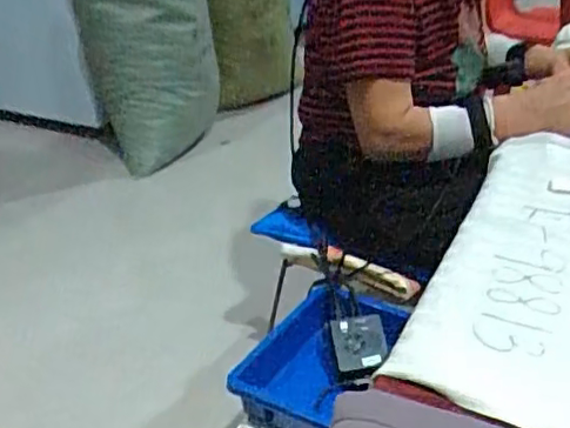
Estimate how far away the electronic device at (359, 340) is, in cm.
92.2
